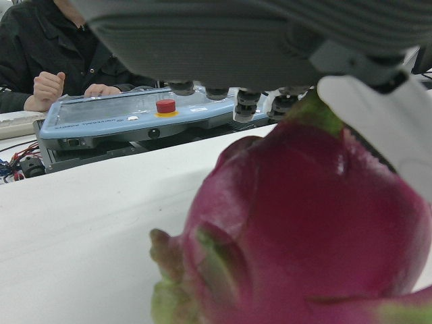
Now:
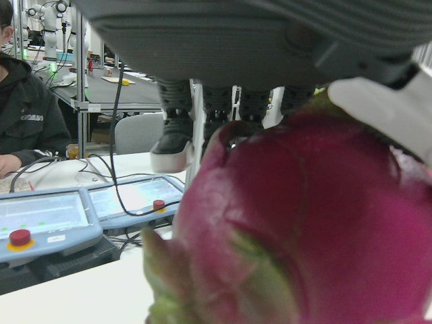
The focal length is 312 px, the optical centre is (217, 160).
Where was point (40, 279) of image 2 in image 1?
hidden
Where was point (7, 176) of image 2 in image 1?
hidden
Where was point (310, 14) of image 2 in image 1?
on the gripper
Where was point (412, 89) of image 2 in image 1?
moved
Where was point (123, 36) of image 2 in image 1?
on the gripper
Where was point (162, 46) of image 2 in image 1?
on the gripper
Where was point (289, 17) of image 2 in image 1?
on the gripper
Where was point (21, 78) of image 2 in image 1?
hidden
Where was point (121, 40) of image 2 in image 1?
on the gripper
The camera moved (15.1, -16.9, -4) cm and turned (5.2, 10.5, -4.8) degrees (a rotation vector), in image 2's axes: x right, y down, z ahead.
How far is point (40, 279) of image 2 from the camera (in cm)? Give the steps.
Same point in image 1: hidden, so can't triangulate
Depth by eye ≈ 50.3 cm
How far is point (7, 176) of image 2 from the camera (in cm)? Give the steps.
Same point in image 1: hidden, so can't triangulate
Depth by eye ≈ 91.8 cm
